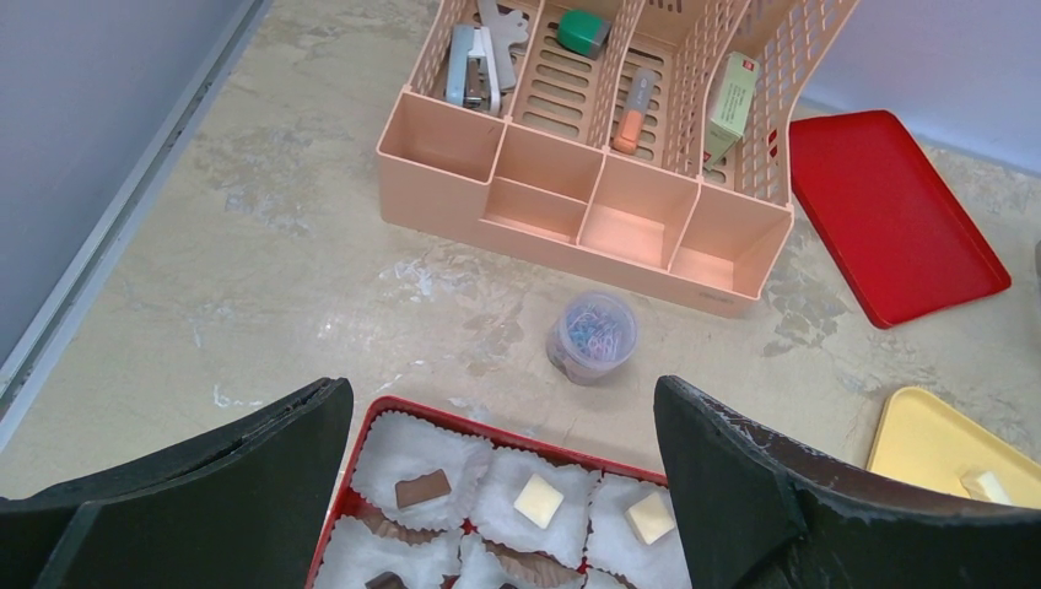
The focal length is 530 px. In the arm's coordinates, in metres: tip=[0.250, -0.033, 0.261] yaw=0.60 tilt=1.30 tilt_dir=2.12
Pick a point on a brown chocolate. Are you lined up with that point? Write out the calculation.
Brown chocolate: pixel (427, 487)
Spot straight below the gripper: (448, 488)
Gap right in the image: about -0.014 m
Gap up in the image: about 0.000 m
Image right, in the arm's axes = (cos(yaw), sin(yaw)) = (cos(0.60), sin(0.60)) = (0.825, 0.565)
Image up, in the arm's axes = (-sin(yaw), cos(yaw)) = (-0.565, 0.825)
Move = gap right * image right + gap up * image up = -0.014 * (0.825, 0.565) + 0.000 * (-0.565, 0.825) = (-0.012, -0.008) m
Target = tip + move = (0.250, -0.033) + (-0.012, -0.008) = (0.238, -0.041) m
Distance to move = sqrt((-0.012)^2 + (-0.008)^2) = 0.014 m
Lined up (within 0.02 m)? 0.014 < 0.02, so yes
